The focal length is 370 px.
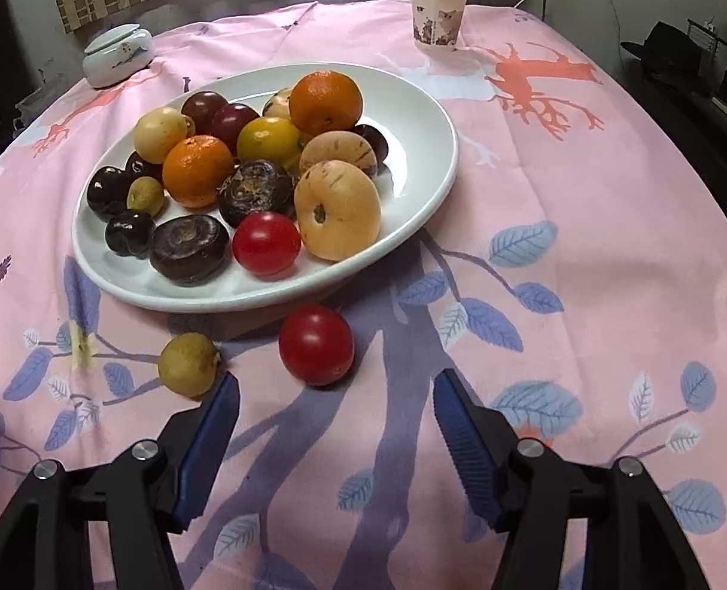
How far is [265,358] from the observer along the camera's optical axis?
0.160 metres

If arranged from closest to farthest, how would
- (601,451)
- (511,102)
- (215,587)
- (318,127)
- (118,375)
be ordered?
(215,587), (601,451), (118,375), (318,127), (511,102)

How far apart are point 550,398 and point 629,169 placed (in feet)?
0.650

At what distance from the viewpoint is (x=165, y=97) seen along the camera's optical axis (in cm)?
34.2

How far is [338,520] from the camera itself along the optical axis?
0.389 ft

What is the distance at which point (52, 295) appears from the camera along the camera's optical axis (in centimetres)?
18.4

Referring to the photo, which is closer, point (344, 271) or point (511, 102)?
point (344, 271)

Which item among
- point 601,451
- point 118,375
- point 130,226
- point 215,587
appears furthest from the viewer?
point 130,226

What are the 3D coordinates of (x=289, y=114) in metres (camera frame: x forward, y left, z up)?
(0.204, 0.044, 0.111)

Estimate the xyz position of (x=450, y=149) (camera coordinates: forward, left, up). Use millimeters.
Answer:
(191, -50, 81)

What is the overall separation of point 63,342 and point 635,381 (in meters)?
0.306

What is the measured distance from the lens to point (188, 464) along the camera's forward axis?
0.236 feet

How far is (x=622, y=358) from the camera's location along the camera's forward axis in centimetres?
14.2

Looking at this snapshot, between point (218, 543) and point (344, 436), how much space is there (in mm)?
69

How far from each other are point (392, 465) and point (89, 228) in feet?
0.715

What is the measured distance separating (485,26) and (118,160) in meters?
0.522

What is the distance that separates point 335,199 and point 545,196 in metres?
0.136

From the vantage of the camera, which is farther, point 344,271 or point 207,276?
point 207,276

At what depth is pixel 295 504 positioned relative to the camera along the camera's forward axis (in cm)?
12.2

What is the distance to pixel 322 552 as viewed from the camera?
112 mm

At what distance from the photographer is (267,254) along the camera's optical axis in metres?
0.161

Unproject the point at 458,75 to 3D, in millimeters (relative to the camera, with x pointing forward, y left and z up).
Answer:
(306, -97, 213)

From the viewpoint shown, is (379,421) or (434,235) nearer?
(379,421)
